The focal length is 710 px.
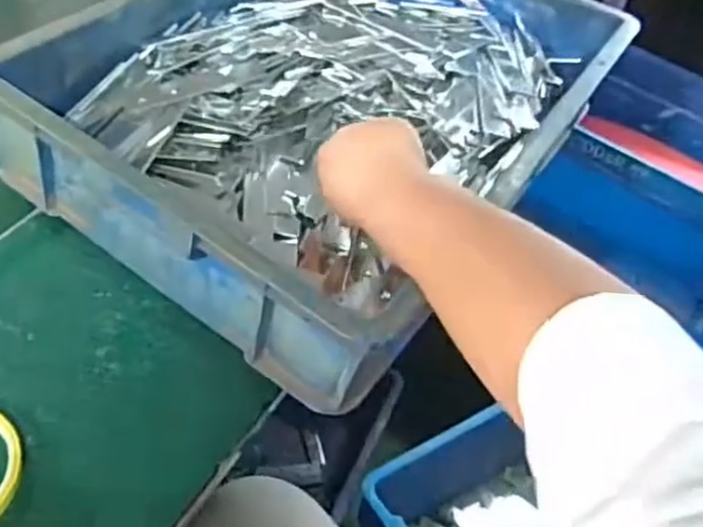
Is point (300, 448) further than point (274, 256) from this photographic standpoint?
Yes

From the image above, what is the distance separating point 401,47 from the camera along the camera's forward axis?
76.5 centimetres

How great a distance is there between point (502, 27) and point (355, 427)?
803 mm

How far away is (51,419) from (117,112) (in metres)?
0.306

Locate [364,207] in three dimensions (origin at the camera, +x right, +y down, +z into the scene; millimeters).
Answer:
(8, -44, 543)

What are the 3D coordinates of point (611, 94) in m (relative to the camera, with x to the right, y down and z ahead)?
(0.551, -0.366, 1.572)

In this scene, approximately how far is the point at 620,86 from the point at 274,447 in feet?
3.381

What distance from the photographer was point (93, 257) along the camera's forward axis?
603mm

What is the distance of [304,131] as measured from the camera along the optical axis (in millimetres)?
724

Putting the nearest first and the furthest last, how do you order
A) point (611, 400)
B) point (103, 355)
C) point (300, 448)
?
1. point (611, 400)
2. point (103, 355)
3. point (300, 448)

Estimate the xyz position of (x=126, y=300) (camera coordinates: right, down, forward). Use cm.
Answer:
(-18.9, 3.0, 58.2)

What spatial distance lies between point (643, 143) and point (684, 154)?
0.090m

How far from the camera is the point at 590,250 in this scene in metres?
1.287

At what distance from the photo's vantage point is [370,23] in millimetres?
782

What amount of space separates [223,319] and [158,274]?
0.071m

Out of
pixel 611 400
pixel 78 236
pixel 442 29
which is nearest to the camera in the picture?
pixel 611 400

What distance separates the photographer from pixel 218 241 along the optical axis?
48.9 cm

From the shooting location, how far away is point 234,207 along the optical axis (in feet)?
2.207

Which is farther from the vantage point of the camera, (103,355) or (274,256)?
(274,256)

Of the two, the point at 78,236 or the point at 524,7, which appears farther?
the point at 524,7

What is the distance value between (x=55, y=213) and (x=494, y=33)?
54.6 cm

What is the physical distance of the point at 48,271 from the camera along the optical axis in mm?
591

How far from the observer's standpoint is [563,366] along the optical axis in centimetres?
35.6
